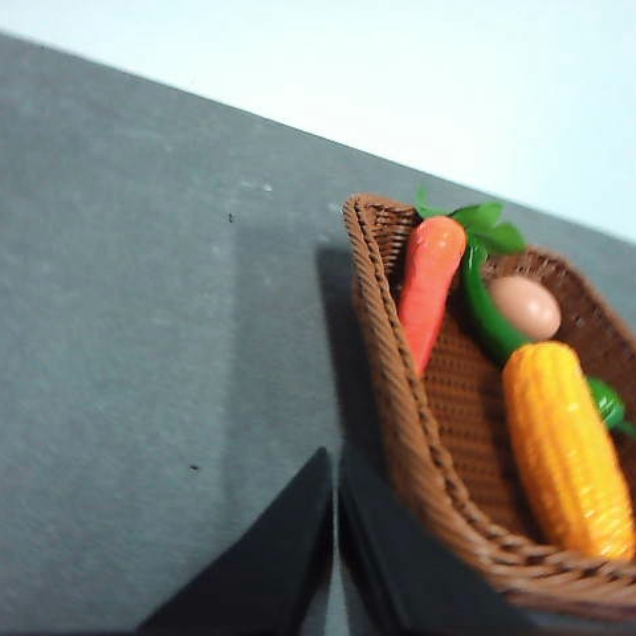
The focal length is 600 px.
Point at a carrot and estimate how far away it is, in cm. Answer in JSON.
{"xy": [428, 281], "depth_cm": 38.4}
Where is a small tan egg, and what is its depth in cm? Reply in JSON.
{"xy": [524, 305], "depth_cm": 42.8}
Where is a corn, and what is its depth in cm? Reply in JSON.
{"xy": [567, 449], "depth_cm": 28.5}
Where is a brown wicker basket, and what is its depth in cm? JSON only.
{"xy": [395, 399], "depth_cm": 25.4}
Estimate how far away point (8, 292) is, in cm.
31.2
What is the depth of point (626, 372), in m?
0.386
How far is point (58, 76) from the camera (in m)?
0.577
